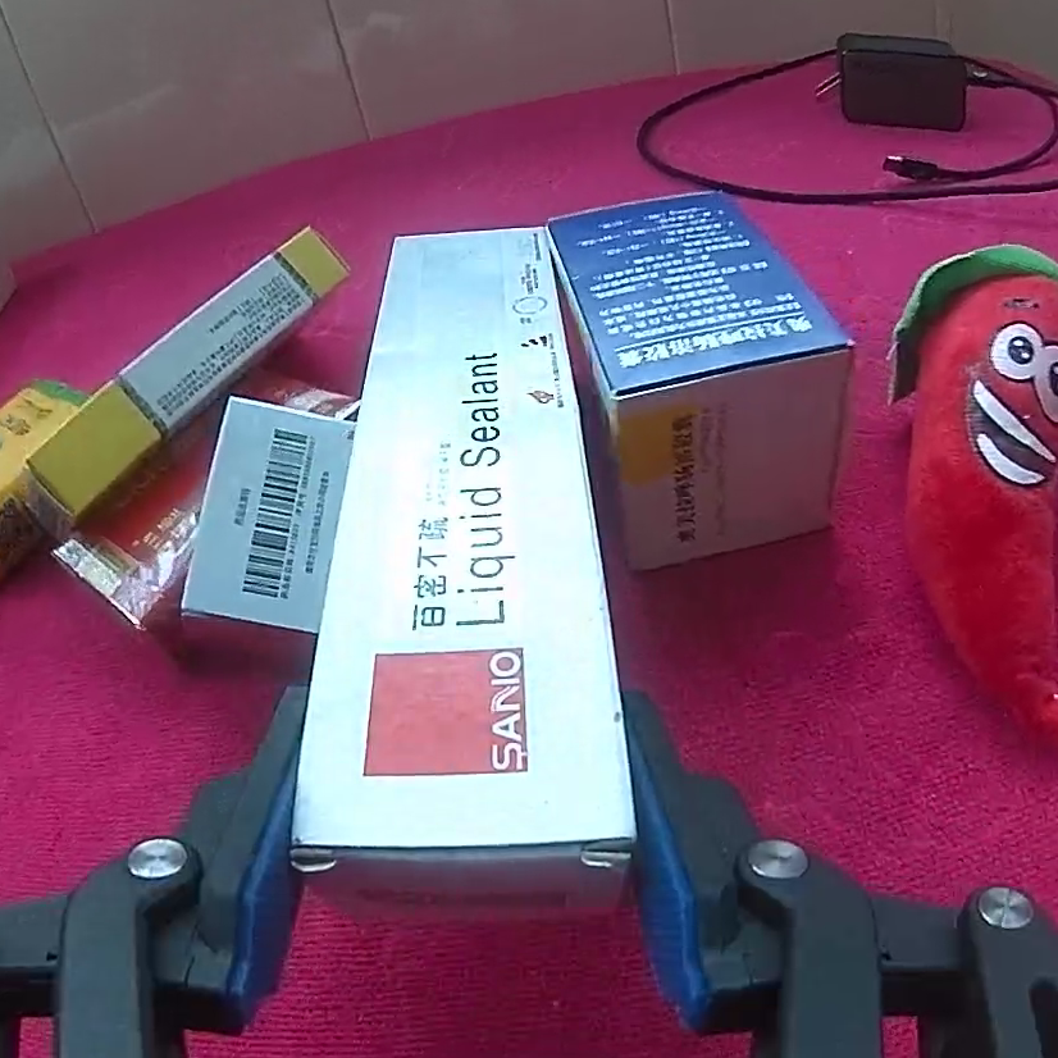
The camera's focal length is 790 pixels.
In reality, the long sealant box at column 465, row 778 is 4.2 cm wide.
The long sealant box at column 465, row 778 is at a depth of 9.5 cm.
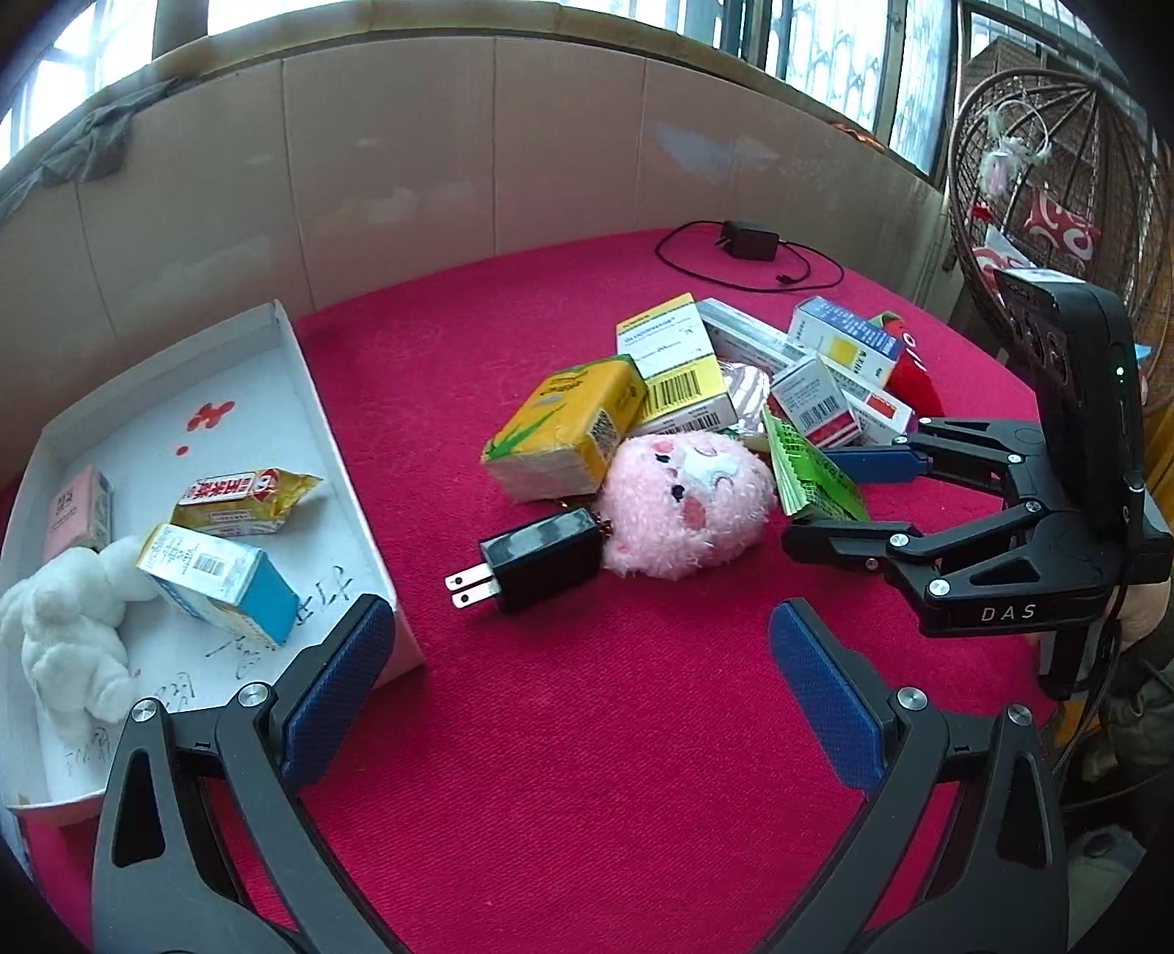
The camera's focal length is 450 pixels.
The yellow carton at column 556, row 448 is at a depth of 17.3 cm.
